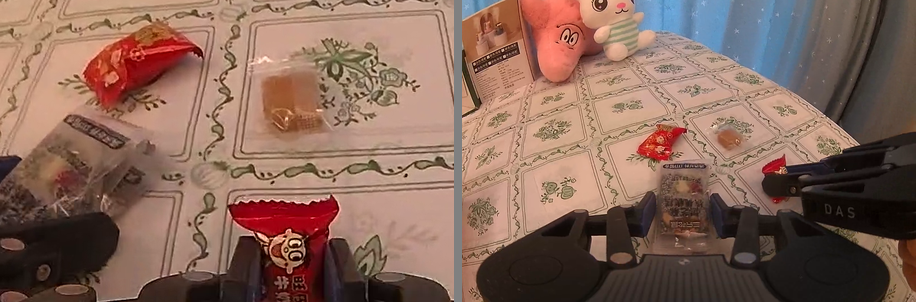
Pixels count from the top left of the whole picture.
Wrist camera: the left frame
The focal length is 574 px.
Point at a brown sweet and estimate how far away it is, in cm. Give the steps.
Position in the image: (292, 99)
Edge pixels: (263, 105), (319, 97)
Span in pixels = sqrt((319 - 263)**2 + (105 - 97)**2) = 57 px
True span ~ 2.1 cm
Depth = focal length * true span / span in pixels = 574 * 2.1 / 57 = 21.1 cm
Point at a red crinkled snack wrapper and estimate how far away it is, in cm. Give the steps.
Position in the image: (140, 61)
Edge pixels: (89, 88), (183, 35)
Span in pixels = sqrt((183 - 89)**2 + (88 - 35)**2) = 108 px
True span ~ 4.6 cm
Depth = focal length * true span / span in pixels = 574 * 4.6 / 108 = 24.4 cm
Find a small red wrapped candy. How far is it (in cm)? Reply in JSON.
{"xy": [286, 260], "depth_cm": 13.1}
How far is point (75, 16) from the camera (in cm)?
27.1
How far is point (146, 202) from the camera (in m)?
0.19
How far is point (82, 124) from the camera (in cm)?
19.7
